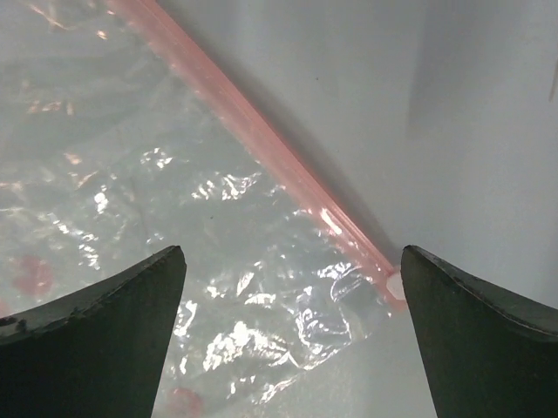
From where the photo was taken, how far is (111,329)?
91mm

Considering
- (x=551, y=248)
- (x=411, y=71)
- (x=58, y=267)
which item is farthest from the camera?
(x=58, y=267)

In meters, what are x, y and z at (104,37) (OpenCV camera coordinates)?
(-0.080, -0.079, 0.174)

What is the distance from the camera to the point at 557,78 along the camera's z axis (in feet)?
0.538

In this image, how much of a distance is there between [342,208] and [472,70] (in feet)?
0.286

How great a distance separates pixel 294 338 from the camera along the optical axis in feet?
0.713

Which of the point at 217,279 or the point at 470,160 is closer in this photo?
the point at 470,160

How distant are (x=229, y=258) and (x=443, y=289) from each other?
0.124 metres

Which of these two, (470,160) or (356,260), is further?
(356,260)

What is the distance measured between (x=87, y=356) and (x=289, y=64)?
141 mm

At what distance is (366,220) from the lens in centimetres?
19.2

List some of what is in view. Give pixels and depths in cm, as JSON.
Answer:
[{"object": "pink zipper", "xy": [269, 148], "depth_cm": 18.4}]

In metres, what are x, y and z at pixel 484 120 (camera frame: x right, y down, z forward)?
(0.097, -0.042, 0.172)

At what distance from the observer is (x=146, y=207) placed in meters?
0.199

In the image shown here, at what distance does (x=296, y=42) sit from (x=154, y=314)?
12.8cm

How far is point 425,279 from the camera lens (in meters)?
0.120

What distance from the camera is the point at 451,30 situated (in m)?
0.162

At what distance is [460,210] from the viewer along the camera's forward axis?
7.33 inches
